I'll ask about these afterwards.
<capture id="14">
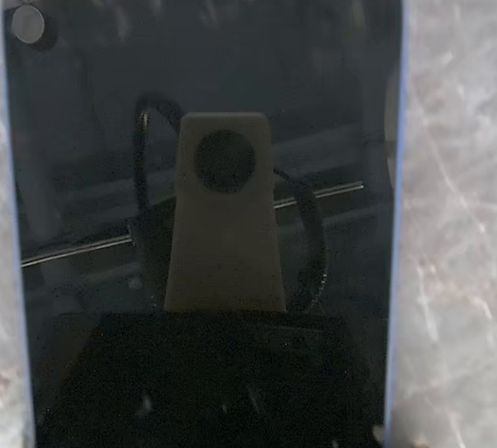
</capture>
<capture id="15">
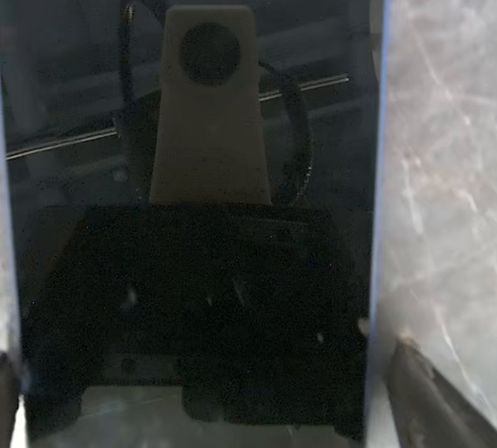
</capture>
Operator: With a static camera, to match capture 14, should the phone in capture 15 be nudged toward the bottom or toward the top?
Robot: toward the bottom
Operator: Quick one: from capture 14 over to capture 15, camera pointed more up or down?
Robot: down
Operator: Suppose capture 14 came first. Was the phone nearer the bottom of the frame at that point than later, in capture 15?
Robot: yes
